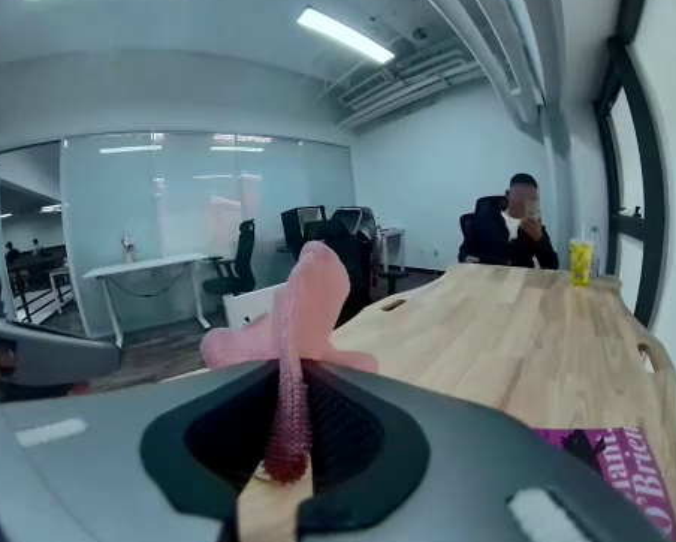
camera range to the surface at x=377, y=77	8.2 ft
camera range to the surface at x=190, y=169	7.1 ft
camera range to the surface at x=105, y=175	4.9 ft
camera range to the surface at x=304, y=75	9.7 ft
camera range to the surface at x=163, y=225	6.7 ft
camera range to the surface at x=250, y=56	6.7 ft
